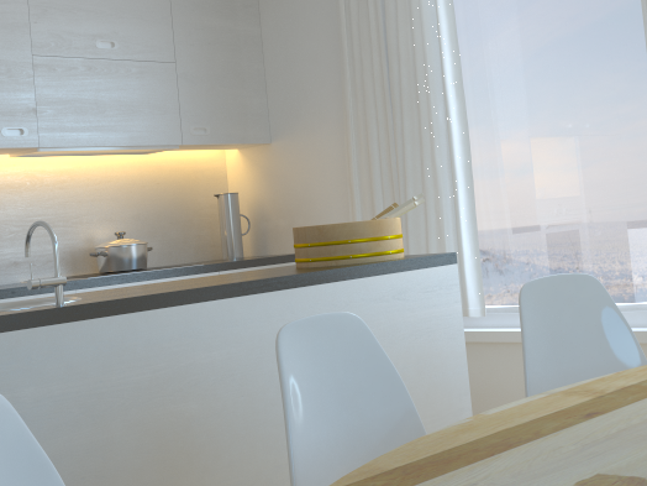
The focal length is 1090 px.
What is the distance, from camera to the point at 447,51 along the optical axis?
494 cm

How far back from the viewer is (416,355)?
359 cm

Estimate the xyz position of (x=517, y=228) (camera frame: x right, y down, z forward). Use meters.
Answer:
(0.88, -0.07, 4.93)

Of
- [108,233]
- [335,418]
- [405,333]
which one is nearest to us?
[335,418]

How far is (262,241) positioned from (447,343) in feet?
8.03

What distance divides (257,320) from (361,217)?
2.33 metres

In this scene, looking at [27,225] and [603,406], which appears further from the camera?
[27,225]

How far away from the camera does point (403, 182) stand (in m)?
5.12

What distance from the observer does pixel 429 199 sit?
5020 millimetres

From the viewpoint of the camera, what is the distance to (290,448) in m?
2.14

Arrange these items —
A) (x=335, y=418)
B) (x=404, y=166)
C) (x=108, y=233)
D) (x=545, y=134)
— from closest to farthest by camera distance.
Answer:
(x=335, y=418) → (x=545, y=134) → (x=404, y=166) → (x=108, y=233)

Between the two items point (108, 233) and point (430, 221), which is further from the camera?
point (108, 233)

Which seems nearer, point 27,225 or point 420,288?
point 420,288

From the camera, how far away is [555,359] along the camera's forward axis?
2772 mm

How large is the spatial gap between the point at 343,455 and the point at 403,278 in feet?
4.45

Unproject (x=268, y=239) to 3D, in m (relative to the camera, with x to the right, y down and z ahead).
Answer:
(-0.30, -0.02, 5.97)

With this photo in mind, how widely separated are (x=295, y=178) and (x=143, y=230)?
0.84 meters

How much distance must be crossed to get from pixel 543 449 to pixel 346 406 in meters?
0.73

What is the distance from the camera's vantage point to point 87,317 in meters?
2.73

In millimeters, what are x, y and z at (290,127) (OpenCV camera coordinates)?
(-174, -611, 5785)

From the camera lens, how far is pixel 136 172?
575cm

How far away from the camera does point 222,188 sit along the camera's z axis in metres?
6.15

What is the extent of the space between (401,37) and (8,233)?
81.6 inches
